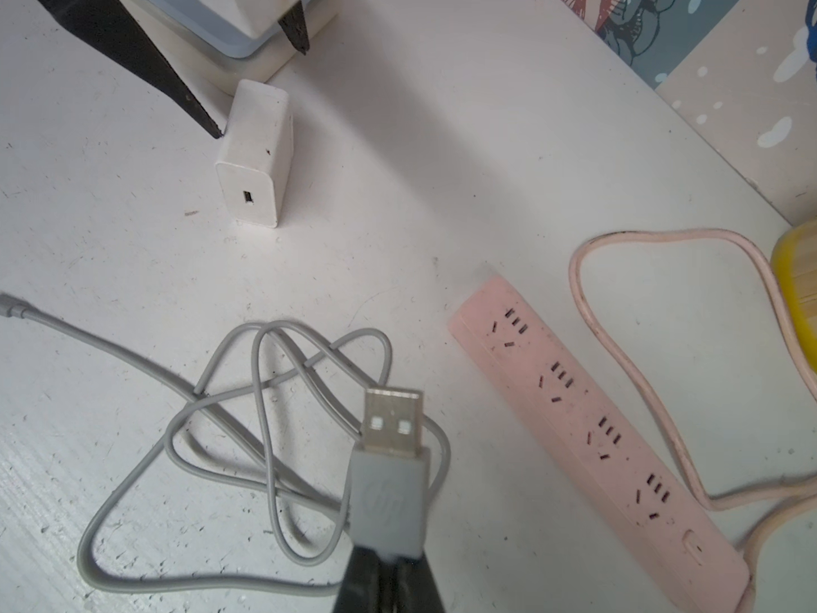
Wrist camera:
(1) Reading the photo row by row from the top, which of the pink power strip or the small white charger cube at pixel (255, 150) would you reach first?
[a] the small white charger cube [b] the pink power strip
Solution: [a]
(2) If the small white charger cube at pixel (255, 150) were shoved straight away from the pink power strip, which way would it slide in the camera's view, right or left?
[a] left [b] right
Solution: [a]
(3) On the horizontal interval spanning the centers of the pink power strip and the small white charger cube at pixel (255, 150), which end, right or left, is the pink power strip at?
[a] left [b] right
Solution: [b]
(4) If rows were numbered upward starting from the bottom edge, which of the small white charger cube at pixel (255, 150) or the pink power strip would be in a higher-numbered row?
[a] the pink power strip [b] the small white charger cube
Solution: [b]
